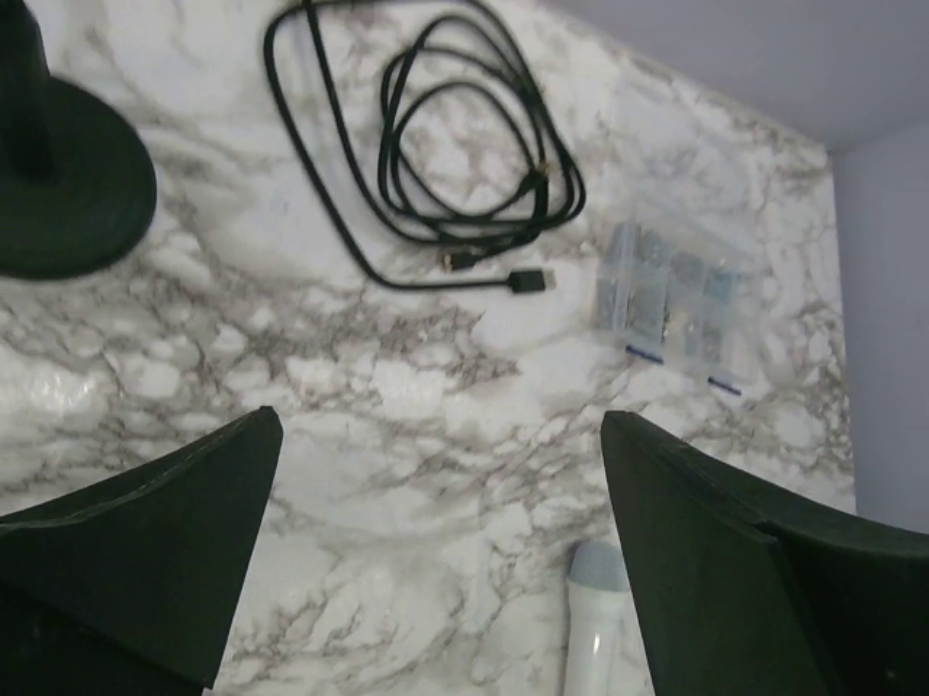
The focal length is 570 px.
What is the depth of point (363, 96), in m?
0.400
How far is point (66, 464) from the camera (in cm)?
28.9
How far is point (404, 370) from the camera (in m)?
0.399
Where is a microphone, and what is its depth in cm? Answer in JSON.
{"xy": [598, 583], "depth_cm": 42.6}
